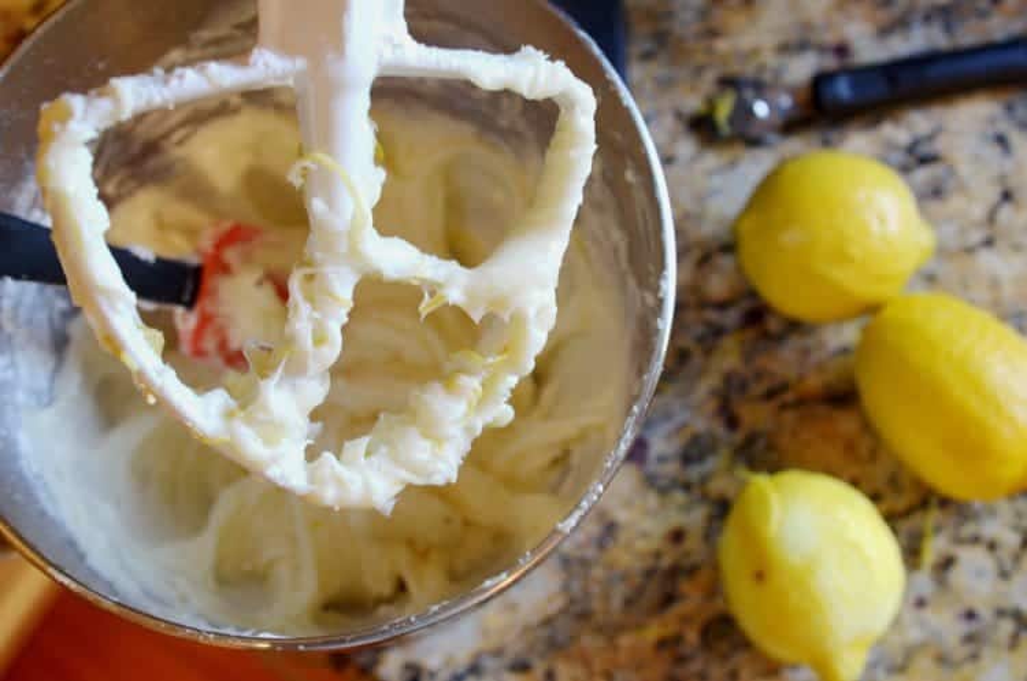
Q: How far away from the viewer does pixel (752, 432) sit?
(A) 119.1 centimetres
(B) 35.0 centimetres
(C) 64.6 centimetres
(D) 219.7 centimetres
A: C
Q: Is the yellow lemon seen at (831, 236) at less than 100 centimetres from the camera?
(A) No
(B) Yes
A: B
Q: Tell me the distance between the yellow lemon seen at (831, 236) and pixel (789, 197).
(A) 4.6 centimetres
(B) 0.5 centimetres
(C) 2.3 centimetres
(D) 1.1 centimetres
A: C
Q: Distance of pixel (789, 197) from the lens?
(A) 62.3 centimetres
(B) 374.7 centimetres
(C) 113.3 centimetres
(D) 206.0 centimetres
A: A
Q: What's the distance from my viewpoint to pixel (442, 530)?
(A) 38.5 centimetres
(B) 60.7 centimetres
A: B
Q: Guess how far pixel (121, 210) is from the lens.
(A) 127.7 centimetres
(B) 15.3 centimetres
(C) 62.9 centimetres
(D) 31.0 centimetres
A: C
Q: What's the length of the vector from pixel (752, 432) to pixel (121, 210)?
(A) 6.2 centimetres
(B) 12.7 centimetres
(C) 26.1 centimetres
(D) 53.5 centimetres
A: C
